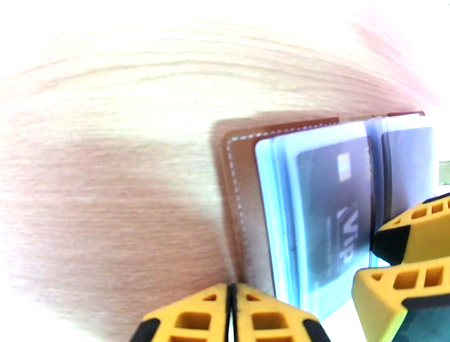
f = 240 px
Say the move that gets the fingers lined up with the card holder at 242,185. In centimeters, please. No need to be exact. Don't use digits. Zero centimetres right, four centimetres up
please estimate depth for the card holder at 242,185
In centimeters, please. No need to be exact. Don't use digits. Nine centimetres
